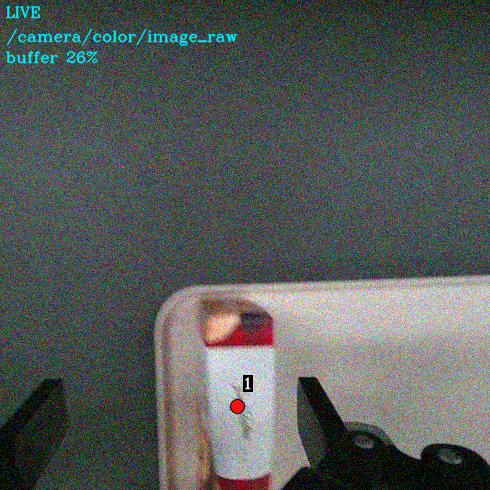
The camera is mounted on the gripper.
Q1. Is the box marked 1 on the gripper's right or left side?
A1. Right.

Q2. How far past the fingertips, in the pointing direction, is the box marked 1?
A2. About 5.0 centimeters.

